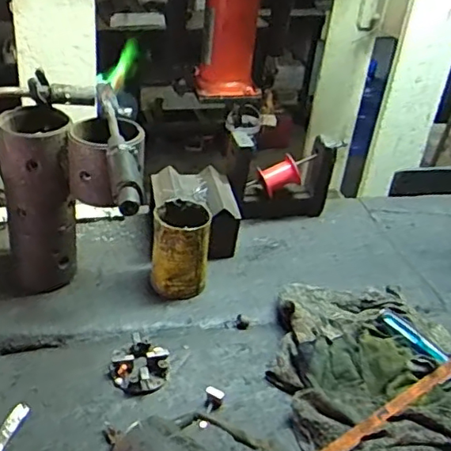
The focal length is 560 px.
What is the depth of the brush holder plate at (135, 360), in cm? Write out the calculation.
Edge pixels: (137, 332), (137, 395)
True span ≈ 7.4 cm
Span in the image = 395 - 332 = 63 px
Depth = focal length × true span / span in the image = 560 × 7.4 / 63 = 65.8 cm
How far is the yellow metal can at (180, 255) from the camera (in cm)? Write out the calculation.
Edge pixels: (181, 198), (175, 300)
True span ≈ 13.7 cm
Span in the image = √((181 - 175)² + (300 - 198)²) = 102 px
Depth = focal length × true span / span in the image = 560 × 13.7 / 102 = 75.2 cm
